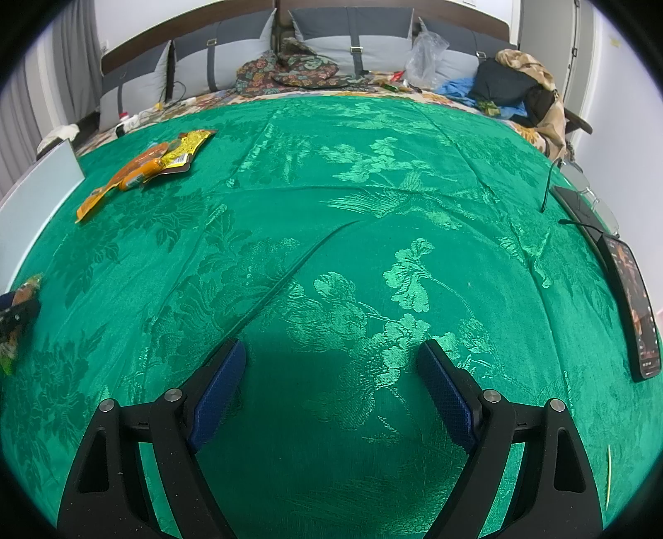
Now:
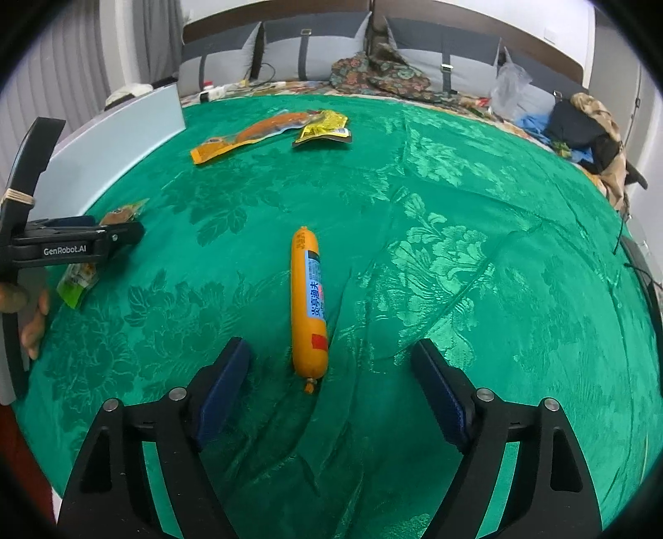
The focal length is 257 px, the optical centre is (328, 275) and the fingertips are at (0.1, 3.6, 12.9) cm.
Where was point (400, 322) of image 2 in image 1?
[168, 367]
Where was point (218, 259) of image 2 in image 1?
[73, 319]
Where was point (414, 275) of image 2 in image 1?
[192, 314]
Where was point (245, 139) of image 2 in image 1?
[110, 188]
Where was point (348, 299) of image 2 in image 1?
[136, 347]
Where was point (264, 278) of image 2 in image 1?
[94, 333]
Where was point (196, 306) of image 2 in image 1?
[62, 362]
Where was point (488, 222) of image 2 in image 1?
[309, 220]
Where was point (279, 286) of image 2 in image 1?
[101, 339]
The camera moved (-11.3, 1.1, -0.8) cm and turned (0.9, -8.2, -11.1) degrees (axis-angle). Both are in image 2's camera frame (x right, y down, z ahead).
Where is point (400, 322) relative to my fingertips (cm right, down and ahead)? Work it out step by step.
Match in image 1: (168, 367)
Lens distortion: too large to triangulate
Estimated depth ≈ 12.9 cm
Right of the camera ≈ 3.8 cm
Down from the camera ≈ 2.5 cm
From the fingertips = (right, down, depth) - fingertips = (3.8, 2.5, 12.9) - (0.1, 3.6, 12.9) = (3.7, -1.1, 0.0) cm
Between the fingers? maybe
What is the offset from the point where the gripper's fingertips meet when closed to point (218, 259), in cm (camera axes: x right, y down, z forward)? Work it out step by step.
Match in image 1: (73, 319)
Lens distortion: too large to triangulate
Estimated depth ≈ 15.8 cm
Right of the camera ≈ -7.2 cm
Down from the camera ≈ -1.0 cm
From the fingertips = (right, down, depth) - fingertips = (-7.2, -1.0, 15.8) - (0.1, 3.6, 12.9) = (-7.3, -4.6, 2.9) cm
Between the fingers? no
